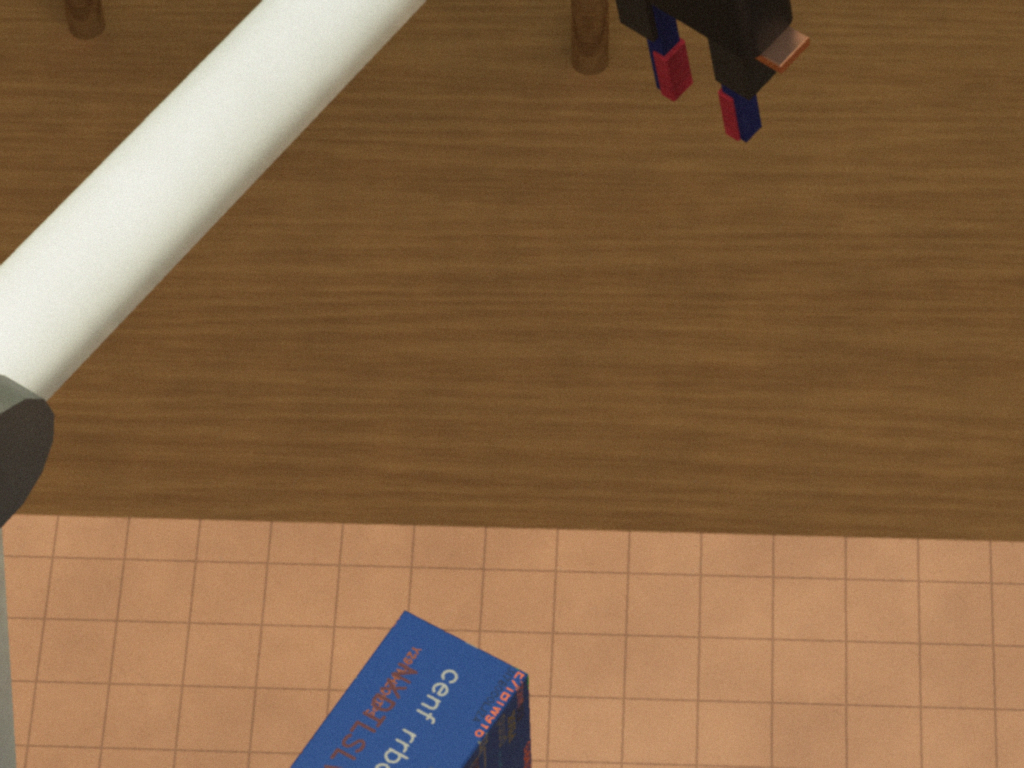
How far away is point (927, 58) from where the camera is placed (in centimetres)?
291.5

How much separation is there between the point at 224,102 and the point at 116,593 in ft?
1.35

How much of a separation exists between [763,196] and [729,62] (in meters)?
1.15

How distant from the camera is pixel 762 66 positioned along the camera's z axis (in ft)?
5.61

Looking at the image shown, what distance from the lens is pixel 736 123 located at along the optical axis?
5.746 feet

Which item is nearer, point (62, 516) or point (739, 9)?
point (739, 9)

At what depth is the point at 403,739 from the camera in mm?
1446

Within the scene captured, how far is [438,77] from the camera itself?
291.4 cm

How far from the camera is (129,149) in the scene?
1358mm

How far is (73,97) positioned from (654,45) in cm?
122.2

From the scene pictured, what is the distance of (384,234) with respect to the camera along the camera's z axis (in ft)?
9.29

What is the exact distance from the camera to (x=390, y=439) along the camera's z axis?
8.953 ft

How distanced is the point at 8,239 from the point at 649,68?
49.0 cm

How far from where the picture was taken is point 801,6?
294.6 cm

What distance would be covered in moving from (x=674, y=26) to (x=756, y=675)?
0.29 metres

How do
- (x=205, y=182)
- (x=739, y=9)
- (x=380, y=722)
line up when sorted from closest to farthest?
(x=205, y=182) < (x=380, y=722) < (x=739, y=9)

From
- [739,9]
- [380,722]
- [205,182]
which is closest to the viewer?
[205,182]

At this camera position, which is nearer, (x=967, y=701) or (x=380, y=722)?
(x=380, y=722)

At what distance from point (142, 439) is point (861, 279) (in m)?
0.52

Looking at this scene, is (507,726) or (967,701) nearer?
(507,726)

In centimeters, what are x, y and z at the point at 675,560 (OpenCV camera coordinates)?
(7.2, 7.8, 173.4)

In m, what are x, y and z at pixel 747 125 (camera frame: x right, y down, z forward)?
(0.105, -0.115, 1.753)

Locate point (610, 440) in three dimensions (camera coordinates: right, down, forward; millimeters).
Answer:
(68, 39, 2725)
